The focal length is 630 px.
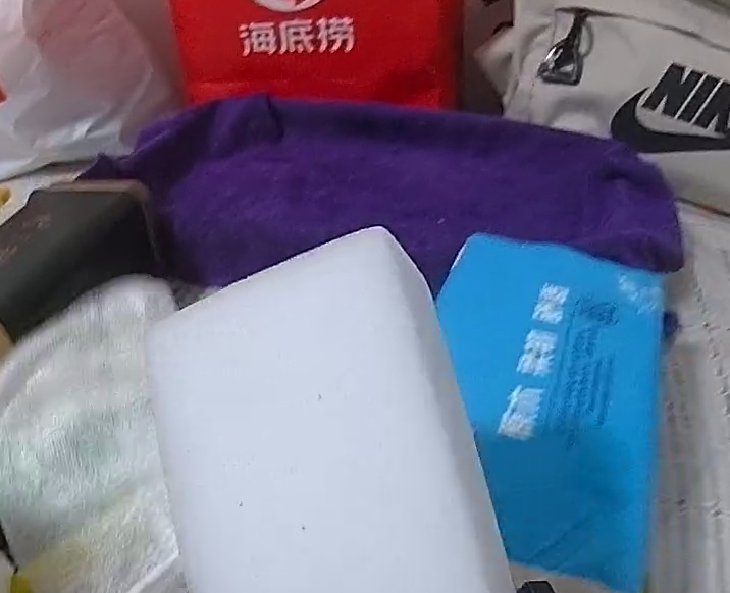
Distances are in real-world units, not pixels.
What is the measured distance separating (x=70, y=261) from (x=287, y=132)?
26.9cm

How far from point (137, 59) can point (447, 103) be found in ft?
0.884

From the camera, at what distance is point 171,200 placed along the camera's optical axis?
0.432 meters

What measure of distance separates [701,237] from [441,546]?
37.5cm

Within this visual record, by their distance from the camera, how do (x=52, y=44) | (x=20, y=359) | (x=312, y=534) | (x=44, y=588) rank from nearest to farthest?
1. (x=312, y=534)
2. (x=44, y=588)
3. (x=20, y=359)
4. (x=52, y=44)

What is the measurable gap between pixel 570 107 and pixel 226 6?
27.9cm

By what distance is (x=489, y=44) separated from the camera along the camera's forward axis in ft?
1.600

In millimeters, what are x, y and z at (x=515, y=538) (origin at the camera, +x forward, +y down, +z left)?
(146, 60, -38)

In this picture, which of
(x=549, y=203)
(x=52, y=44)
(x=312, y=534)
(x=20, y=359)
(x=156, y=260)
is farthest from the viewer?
(x=52, y=44)

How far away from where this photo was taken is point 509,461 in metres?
0.164

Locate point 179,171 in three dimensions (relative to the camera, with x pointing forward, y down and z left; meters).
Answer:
(0.459, -0.099, 0.139)

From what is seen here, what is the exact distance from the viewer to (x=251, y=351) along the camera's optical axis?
10.1 cm

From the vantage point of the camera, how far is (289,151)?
1.602 feet

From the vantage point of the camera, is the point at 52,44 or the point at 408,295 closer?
the point at 408,295

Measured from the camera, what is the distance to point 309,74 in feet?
1.607

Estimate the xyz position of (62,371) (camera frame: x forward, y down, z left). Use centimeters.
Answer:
(18.9, 2.1, 9.9)

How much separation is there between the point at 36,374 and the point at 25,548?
59mm

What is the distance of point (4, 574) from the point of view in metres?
0.154

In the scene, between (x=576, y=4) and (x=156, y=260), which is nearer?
(x=156, y=260)

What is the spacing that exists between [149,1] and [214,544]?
2.072 feet

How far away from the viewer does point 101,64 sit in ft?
1.570

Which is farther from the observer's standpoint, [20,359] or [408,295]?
[20,359]

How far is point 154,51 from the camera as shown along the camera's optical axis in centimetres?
56.3
